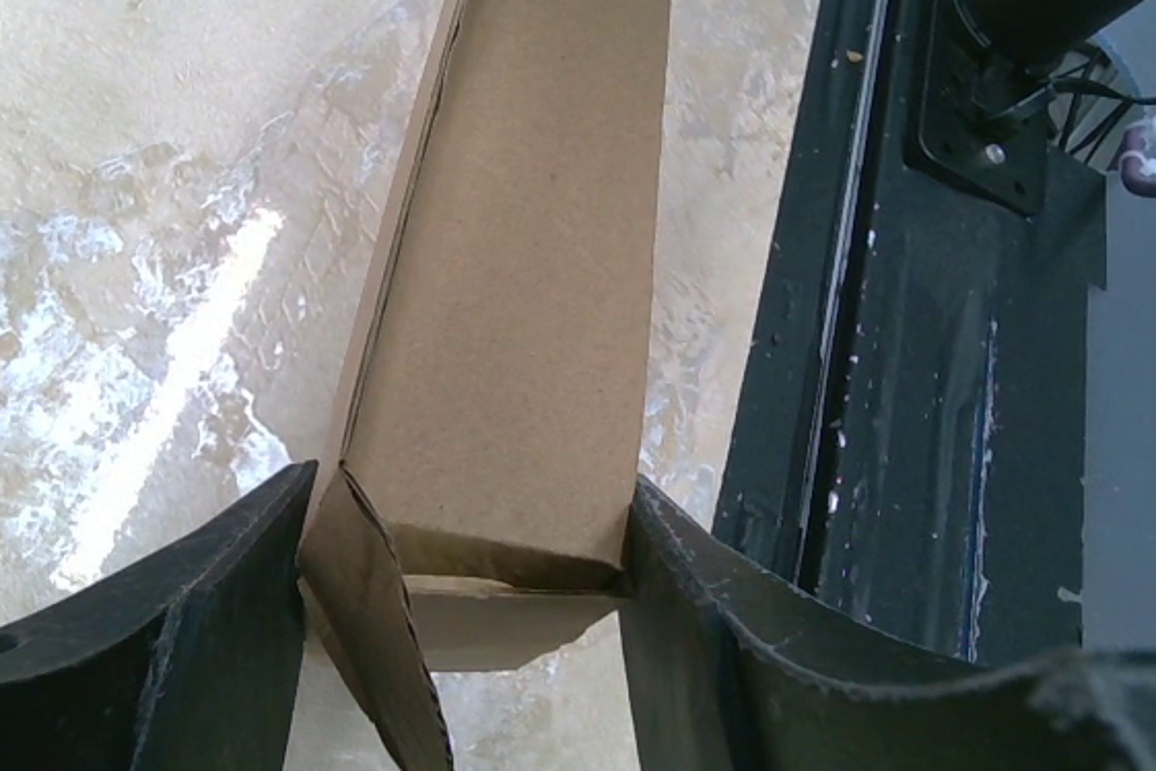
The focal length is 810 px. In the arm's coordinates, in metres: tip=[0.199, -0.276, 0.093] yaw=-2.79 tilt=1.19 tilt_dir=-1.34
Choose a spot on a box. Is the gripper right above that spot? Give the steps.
Box: pixel (462, 545)
Where the gripper would land: (465, 487)
Error right in the image ≈ -0.006 m
Error up in the image ≈ -0.013 m
Image right, in the arm's axes = (cos(yaw), sin(yaw)) = (cos(-2.79), sin(-2.79)) = (-0.939, -0.344)
Image up, in the arm's axes = (-sin(yaw), cos(yaw)) = (0.344, -0.939)
Move = error right × image right + error up × image up = -0.006 × (-0.939, -0.344) + (-0.013) × (0.344, -0.939) = (0.001, 0.014) m
New position = tip + move = (0.199, -0.276) + (0.001, 0.014) = (0.200, -0.262) m
Distance to move = √(0.001² + 0.014²) = 0.014 m
Lined up (within 0.02 m)? 0.014 < 0.02, so yes
